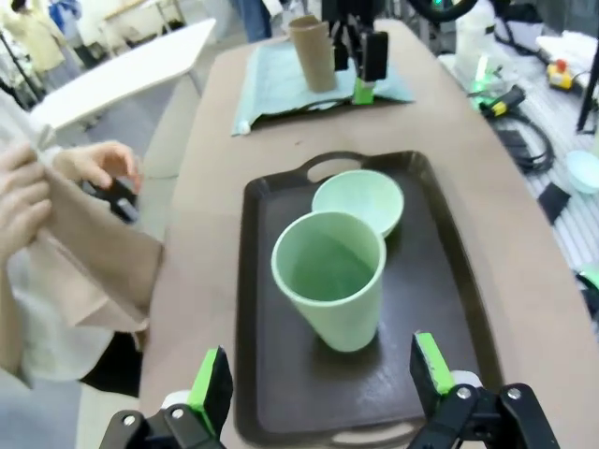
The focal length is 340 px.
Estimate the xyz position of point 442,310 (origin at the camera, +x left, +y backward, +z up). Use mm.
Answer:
(-169, -367, -94)

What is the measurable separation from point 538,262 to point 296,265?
32.8 centimetres

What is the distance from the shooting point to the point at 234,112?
0.728 metres

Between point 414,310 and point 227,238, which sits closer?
point 414,310

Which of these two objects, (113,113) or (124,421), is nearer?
(124,421)

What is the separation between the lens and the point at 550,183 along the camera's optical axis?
58.2cm

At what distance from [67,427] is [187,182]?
168.1 centimetres

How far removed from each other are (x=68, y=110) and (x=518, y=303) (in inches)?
66.38

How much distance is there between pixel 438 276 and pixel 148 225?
6.431 feet

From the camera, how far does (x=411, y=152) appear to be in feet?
1.637

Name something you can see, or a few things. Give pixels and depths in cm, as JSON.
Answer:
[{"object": "tan brown tapered plastic cup", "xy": [311, 51], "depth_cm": 59.9}, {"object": "mint green small round bowl", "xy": [357, 198], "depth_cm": 46.4}, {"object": "pale teal cloth mat", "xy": [271, 89], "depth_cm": 73.4}, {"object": "dark brown handled tray", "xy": [271, 375], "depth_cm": 36.6}]

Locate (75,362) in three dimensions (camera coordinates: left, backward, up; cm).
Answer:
(36.2, -44.2, -21.6)

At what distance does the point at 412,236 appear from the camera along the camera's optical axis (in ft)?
1.434

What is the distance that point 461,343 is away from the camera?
13.29 inches

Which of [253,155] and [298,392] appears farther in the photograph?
[253,155]

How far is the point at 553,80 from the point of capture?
2.537ft

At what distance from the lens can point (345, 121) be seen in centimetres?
62.0

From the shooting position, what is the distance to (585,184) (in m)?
0.521
